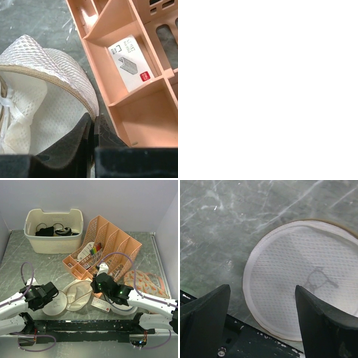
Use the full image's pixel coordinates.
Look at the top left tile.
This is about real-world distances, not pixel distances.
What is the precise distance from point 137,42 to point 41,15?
0.152m

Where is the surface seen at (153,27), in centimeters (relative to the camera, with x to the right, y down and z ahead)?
(7.7, -7.3, 25.1)

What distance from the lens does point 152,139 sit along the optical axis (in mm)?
240

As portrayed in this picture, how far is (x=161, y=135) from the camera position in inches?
9.33

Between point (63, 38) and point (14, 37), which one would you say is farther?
point (14, 37)

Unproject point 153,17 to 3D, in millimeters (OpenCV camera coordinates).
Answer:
(75, -82, 244)

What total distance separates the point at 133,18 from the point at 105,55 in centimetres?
5.0

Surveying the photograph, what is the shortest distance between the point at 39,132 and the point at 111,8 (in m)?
0.140

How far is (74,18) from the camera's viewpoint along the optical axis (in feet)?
0.803

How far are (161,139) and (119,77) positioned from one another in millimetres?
84

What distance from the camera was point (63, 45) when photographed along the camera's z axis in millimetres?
293

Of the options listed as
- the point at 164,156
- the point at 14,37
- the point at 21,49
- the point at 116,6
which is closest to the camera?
the point at 164,156

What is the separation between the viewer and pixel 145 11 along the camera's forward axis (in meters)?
0.226

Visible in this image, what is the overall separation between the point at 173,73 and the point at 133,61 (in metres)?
0.059

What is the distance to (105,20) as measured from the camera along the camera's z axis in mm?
213

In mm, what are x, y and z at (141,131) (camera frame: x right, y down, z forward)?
(61, 49, 244)

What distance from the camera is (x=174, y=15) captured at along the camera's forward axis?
9.63 inches

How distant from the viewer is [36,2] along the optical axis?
314 mm

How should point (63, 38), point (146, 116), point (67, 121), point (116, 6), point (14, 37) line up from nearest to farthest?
point (116, 6) → point (67, 121) → point (146, 116) → point (63, 38) → point (14, 37)

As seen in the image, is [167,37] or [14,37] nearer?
[167,37]

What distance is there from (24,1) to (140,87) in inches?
9.28

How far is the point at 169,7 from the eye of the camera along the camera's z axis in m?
0.233

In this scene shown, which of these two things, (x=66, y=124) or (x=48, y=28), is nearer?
(x=66, y=124)
